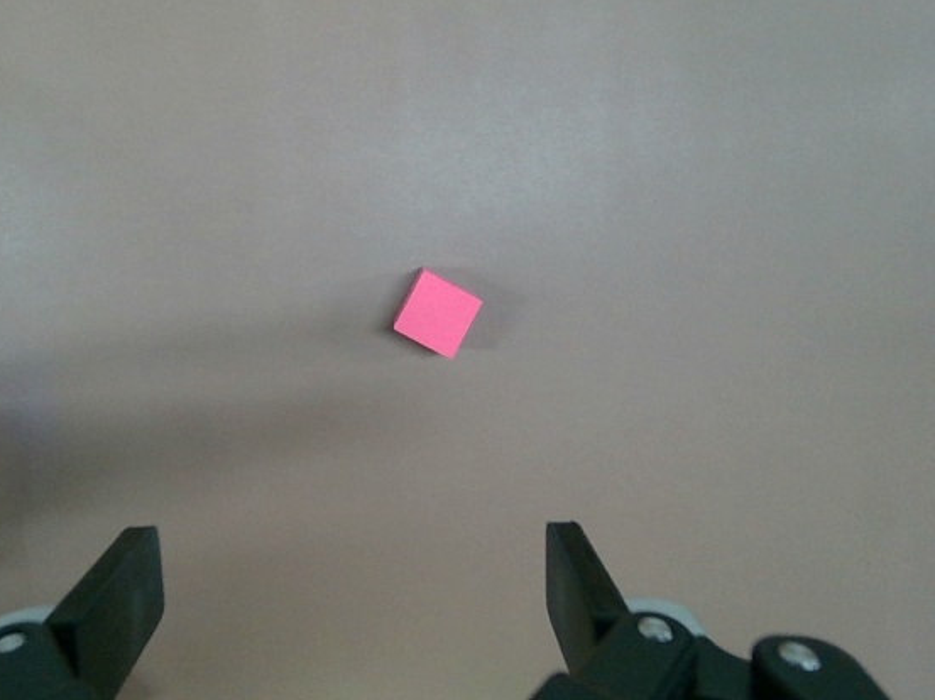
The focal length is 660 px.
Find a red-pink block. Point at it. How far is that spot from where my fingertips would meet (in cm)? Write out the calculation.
Where the fingertips would meet: at (354, 535), depth ~ 16.4 cm
Red-pink block: at (437, 315), depth ~ 58.4 cm
Ahead = object depth - fingertip depth = 58.4 - 16.4 = 42.0 cm
Right of the fingertips ~ 4.5 cm
Down from the fingertips ~ -4.3 cm
Distance = sqrt(ahead**2 + right**2 + down**2) = sqrt(42.0**2 + 4.5**2 + (-4.3)**2) = 42.5 cm
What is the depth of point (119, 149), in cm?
62.4
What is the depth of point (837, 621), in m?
0.674
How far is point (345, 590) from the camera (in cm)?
67.0
